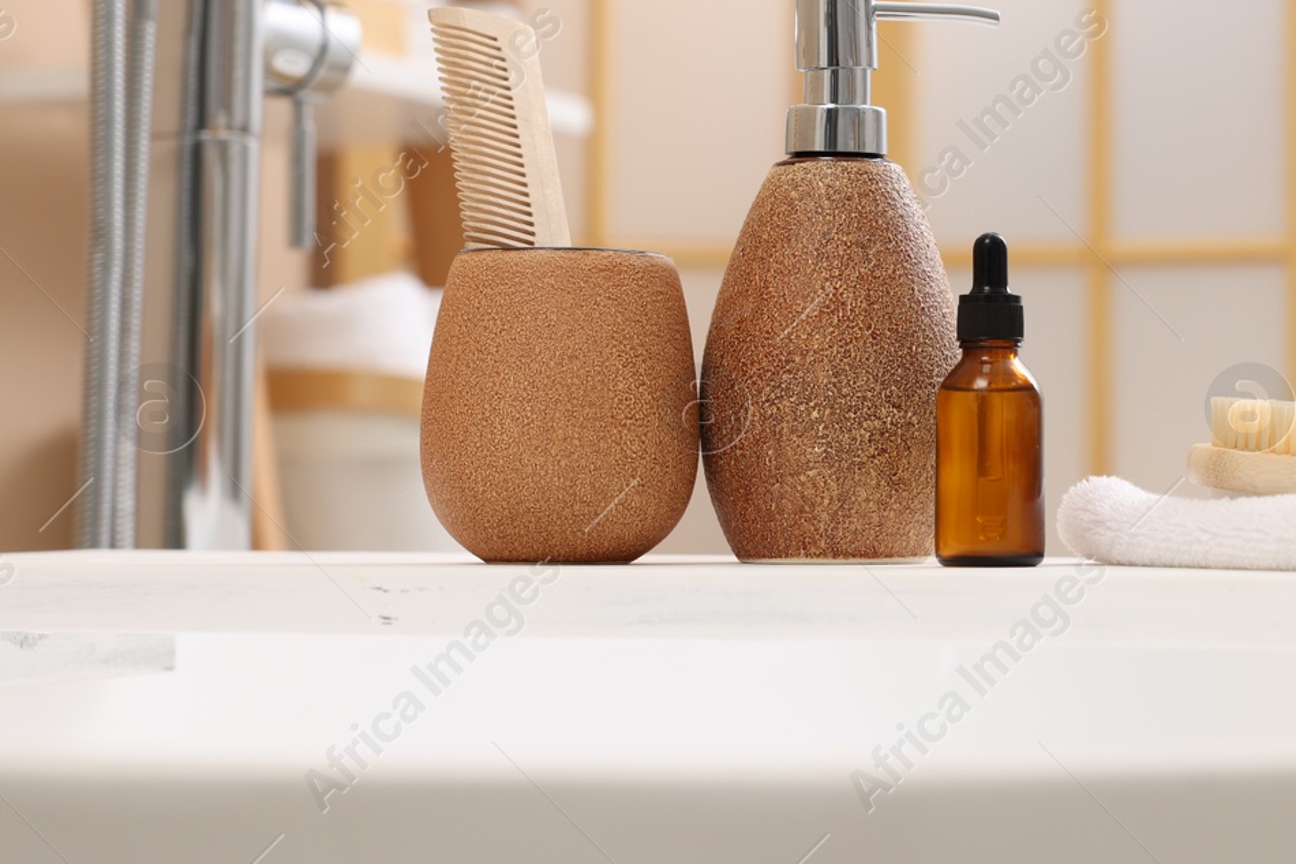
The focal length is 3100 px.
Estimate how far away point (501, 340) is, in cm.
94.5
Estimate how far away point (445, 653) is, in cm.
82.8
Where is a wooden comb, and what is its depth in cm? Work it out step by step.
Pixel: (498, 131)
Endpoints: (472, 11), (523, 247)
Size in pixels = sqrt((523 - 472)^2 + (247 - 11)^2) = 241 px
Actual size: about 7.7 cm
Distance = focal length * actual size / size in pixels = 3100 * 7.7 / 241 = 99.0 cm
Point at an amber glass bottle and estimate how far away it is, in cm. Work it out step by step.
Pixel: (989, 430)
Endpoints: (989, 234), (989, 561)
Size in pixels = 561 - 234 = 327 px
Actual size: about 10.0 cm
Distance = focal length * actual size / size in pixels = 3100 * 10.0 / 327 = 94.8 cm
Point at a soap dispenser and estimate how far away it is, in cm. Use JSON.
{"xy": [831, 321], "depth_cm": 96.0}
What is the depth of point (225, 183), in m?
1.210
